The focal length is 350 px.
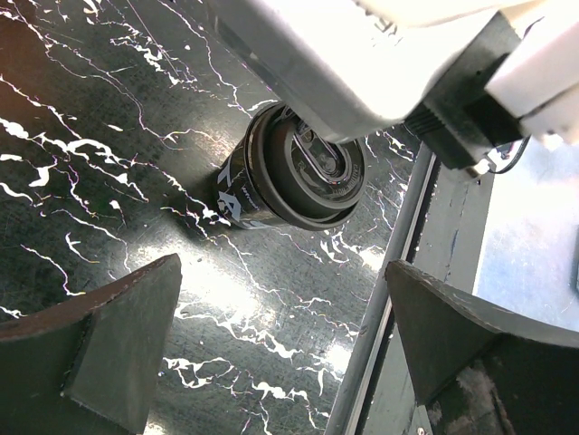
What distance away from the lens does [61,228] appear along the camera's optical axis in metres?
0.237

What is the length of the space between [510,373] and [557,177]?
32.13 inches

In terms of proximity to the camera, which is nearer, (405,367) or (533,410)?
(533,410)

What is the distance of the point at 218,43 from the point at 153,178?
148 millimetres

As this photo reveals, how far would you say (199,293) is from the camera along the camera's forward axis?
28.1 centimetres

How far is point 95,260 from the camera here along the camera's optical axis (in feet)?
0.803

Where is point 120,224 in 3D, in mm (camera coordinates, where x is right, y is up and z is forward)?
(-125, -3, 258)

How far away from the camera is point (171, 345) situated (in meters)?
0.263

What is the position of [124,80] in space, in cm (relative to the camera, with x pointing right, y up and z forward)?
(-13.1, 11.1, 27.6)

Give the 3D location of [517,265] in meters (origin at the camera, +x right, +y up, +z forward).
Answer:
(0.358, -0.071, 0.553)

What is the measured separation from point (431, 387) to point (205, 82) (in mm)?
297

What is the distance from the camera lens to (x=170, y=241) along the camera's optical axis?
10.84 inches

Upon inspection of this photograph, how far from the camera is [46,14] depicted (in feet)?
0.832

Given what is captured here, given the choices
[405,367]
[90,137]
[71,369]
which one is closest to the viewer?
[71,369]

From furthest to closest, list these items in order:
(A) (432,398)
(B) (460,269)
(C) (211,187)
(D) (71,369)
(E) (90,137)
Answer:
1. (B) (460,269)
2. (C) (211,187)
3. (E) (90,137)
4. (A) (432,398)
5. (D) (71,369)

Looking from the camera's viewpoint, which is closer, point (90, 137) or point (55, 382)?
point (55, 382)

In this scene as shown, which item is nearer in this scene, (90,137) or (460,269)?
(90,137)

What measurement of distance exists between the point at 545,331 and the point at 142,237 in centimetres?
25.2

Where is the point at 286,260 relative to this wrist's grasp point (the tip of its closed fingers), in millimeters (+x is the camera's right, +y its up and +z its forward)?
(-2, -18, 180)

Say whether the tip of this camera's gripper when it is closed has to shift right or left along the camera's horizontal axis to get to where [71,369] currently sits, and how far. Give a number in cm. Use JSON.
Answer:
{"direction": "left", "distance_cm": 4.4}

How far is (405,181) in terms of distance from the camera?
0.443 metres

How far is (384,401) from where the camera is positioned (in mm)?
363

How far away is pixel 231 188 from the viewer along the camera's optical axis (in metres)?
0.258

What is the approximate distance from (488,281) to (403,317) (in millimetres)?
445

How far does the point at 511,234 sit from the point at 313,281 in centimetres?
40.0

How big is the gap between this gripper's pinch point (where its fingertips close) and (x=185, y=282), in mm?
153

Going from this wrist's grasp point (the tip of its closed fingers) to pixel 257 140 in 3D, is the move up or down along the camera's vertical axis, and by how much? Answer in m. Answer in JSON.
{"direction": "up", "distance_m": 0.067}
